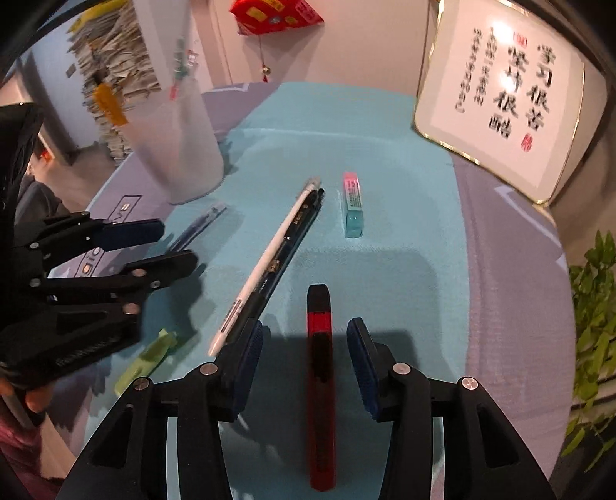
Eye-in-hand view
Operator: What distance is the green highlighter at <148, 357> from the camera at (mm)?
Robot: 118 mm
Operator: Please give distance of the red-and-black pen at <319, 384> from the black pen at <288, 253>. (in mm)
Robot: 83 mm
Operator: Of the red-and-black pen at <319, 384> and the cup at <173, 146>, which lies nearer to the camera?
Robot: the red-and-black pen
Operator: What is the direct line distance between the white pen at <269, 257> and the cup at <173, 146> (mm)?
Robot: 114 mm
Operator: In terms of depth, which comes first from the camera: the surface at <322, 387> or the pink-and-teal eraser at <352, 207>?
Robot: the surface at <322, 387>
Operator: Range to the white pen at <269, 257> (mm)?
Robot: 154 mm
Operator: I'd like to know the distance between the pink-and-teal eraser at <352, 207> and the green highlighter at <148, 357>. (in mm)
Robot: 166 mm
Operator: How far away does the black pen at <288, 253> sit from the point where this was shot (mm)?
Robot: 154 mm
